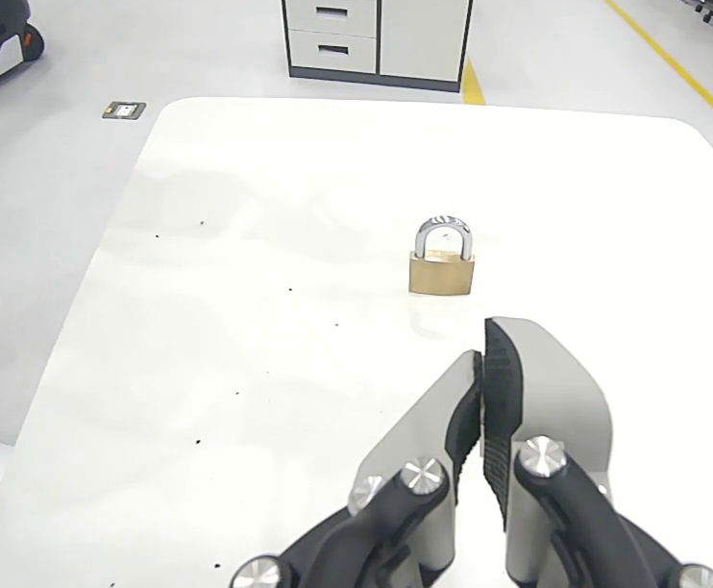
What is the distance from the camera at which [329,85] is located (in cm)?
212.7

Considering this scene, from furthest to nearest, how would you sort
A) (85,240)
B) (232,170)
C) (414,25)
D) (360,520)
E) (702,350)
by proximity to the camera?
(414,25), (85,240), (232,170), (702,350), (360,520)

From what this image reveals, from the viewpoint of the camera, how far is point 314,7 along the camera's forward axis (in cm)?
201.5

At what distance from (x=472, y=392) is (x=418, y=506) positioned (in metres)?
0.035

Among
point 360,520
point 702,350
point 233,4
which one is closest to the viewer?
point 360,520

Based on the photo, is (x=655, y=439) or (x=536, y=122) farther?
(x=536, y=122)

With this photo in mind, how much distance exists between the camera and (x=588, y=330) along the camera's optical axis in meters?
0.303

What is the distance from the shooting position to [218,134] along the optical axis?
1.661 feet

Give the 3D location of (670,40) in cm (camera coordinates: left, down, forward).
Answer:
(-219.9, -183.3, 297.8)

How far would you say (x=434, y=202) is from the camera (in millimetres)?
414

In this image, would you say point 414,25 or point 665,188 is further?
point 414,25

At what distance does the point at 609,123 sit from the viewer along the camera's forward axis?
0.509 m

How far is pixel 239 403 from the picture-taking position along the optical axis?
285 mm

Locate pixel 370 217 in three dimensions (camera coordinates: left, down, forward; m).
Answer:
(-0.016, -0.066, 0.401)

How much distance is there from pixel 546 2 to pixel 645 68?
1112mm

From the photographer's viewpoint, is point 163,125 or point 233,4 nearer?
point 163,125

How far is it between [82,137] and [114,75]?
1.620 ft

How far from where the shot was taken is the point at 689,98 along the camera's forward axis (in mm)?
2333

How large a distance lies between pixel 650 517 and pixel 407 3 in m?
2.087

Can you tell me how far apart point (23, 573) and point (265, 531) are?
0.115 meters

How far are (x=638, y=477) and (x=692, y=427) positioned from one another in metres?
0.057

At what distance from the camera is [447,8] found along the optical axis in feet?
6.129

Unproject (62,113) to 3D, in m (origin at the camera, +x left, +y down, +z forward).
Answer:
(1.052, -0.654, 1.928)
